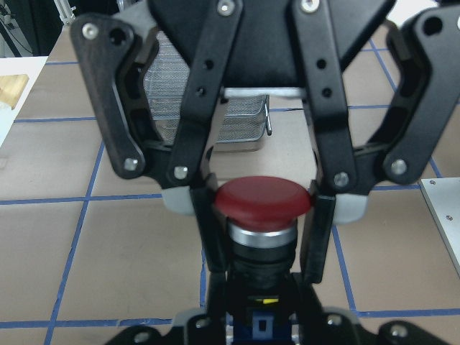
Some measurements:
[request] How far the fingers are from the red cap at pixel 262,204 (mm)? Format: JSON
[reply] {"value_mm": 59}
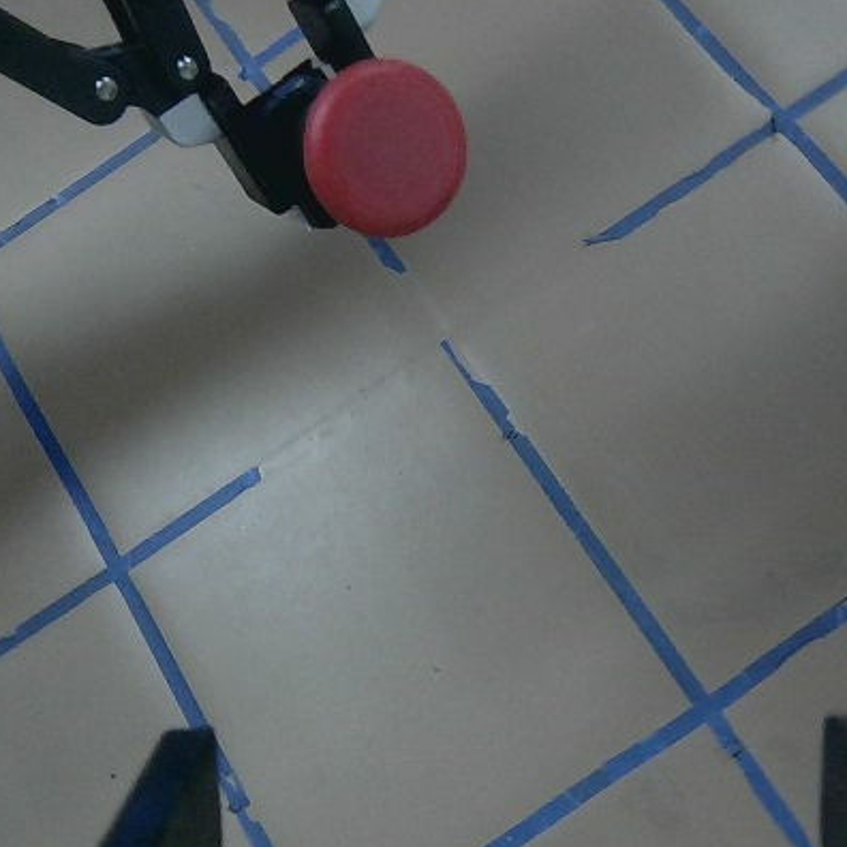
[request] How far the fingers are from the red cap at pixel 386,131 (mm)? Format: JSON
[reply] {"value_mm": 138}
